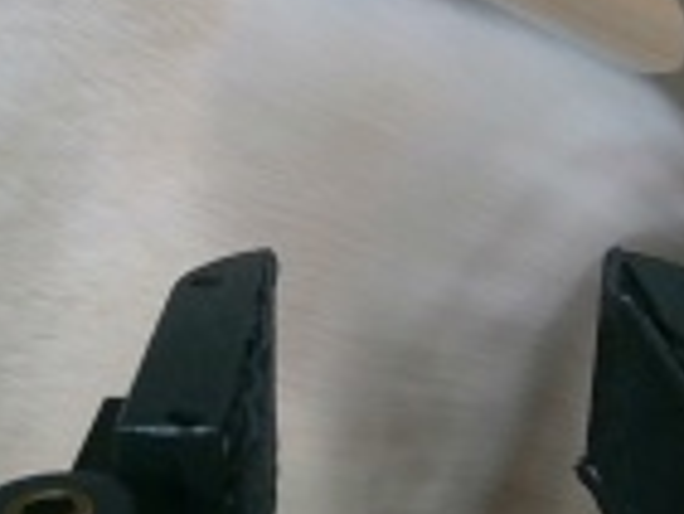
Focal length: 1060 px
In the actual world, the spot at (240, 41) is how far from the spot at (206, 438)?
0.137 meters
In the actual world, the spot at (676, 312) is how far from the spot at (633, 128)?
0.099 meters
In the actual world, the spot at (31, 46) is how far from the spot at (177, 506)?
0.140 meters
